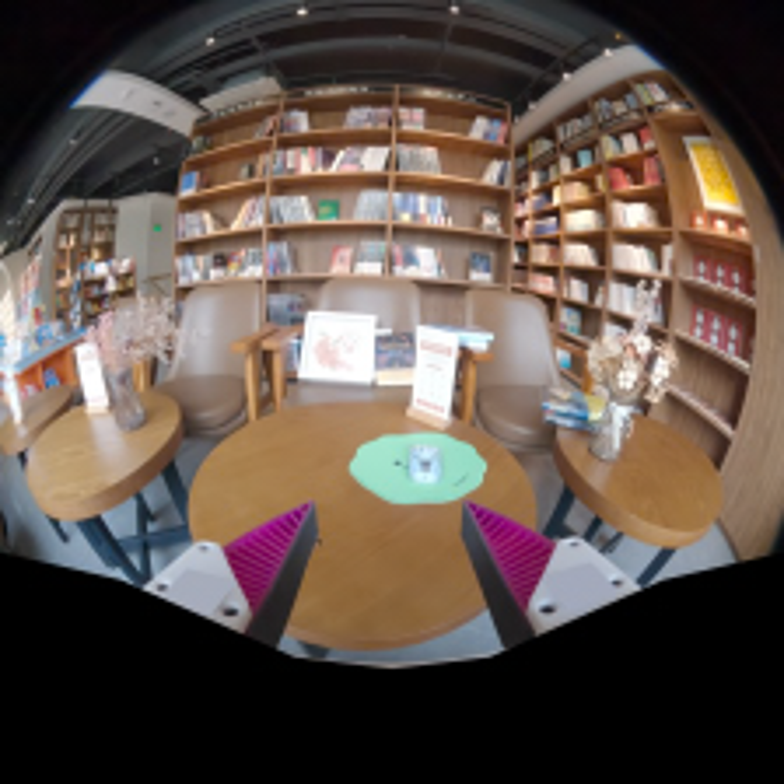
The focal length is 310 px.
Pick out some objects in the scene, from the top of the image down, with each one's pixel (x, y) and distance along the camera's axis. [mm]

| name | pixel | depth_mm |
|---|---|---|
| book | [327, 208] | 1971 |
| book | [341, 260] | 2175 |
| book | [481, 267] | 2122 |
| brown leather chair | [393, 306] | 1290 |
| framed picture | [337, 348] | 1214 |
| white sign card | [435, 362] | 674 |
| brown leather chair | [215, 369] | 1233 |
| brown leather chair | [512, 386] | 1277 |
| glass vase | [614, 425] | 534 |
| green placemat | [379, 463] | 556 |
| round wooden side table | [383, 575] | 332 |

